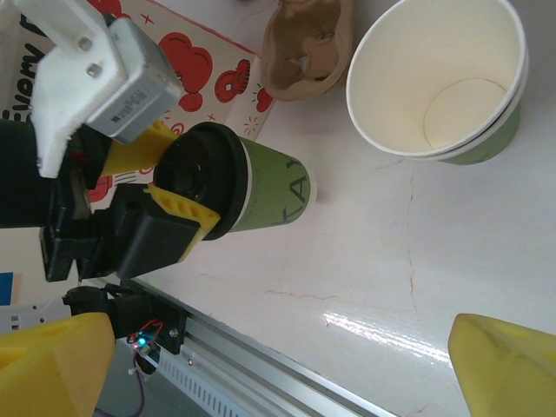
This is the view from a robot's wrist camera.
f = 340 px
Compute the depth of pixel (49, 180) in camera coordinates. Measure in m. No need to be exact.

0.17 meters.

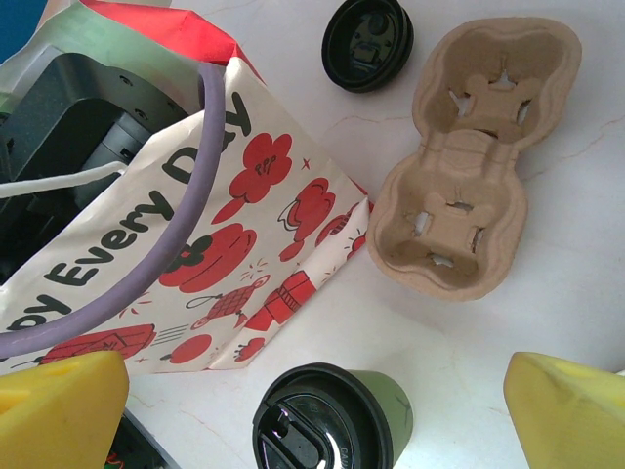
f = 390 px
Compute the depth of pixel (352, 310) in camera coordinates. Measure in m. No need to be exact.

0.35 meters.

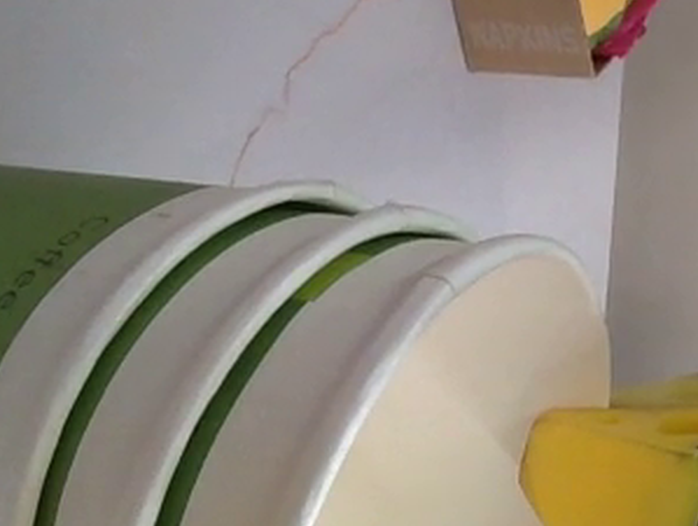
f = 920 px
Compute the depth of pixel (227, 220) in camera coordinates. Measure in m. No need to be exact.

0.12 meters.

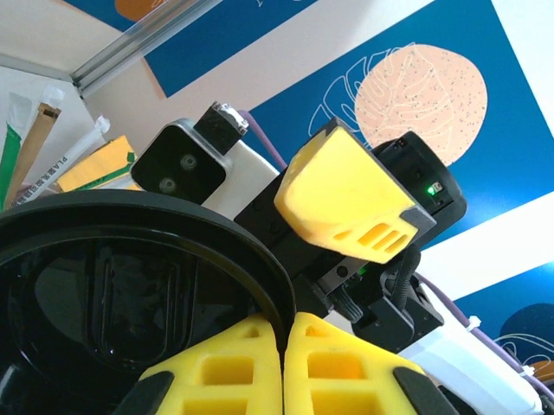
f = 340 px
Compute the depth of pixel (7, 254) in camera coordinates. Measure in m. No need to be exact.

0.07 meters.

